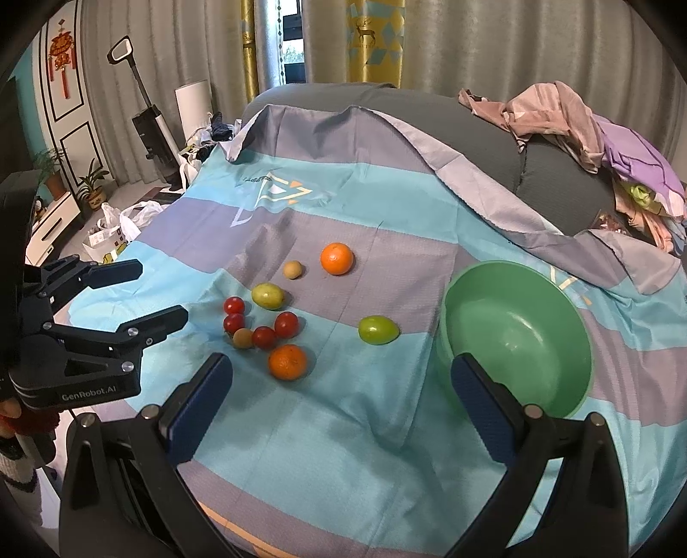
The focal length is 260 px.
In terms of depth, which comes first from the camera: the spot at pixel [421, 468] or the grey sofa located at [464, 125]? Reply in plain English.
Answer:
Pretty sure it's the spot at pixel [421, 468].
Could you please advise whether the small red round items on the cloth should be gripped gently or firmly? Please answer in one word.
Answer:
Gently
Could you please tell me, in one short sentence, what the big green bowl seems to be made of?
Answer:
The green bowl seems to be made of plastic.
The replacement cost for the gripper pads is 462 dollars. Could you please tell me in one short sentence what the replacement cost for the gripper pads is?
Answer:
The replacement cost for the gripper pads is 462 dollars.
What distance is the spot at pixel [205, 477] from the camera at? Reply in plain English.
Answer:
It's about 18.4 cm away.
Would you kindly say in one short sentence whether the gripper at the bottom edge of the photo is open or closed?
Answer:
The gripper is open.
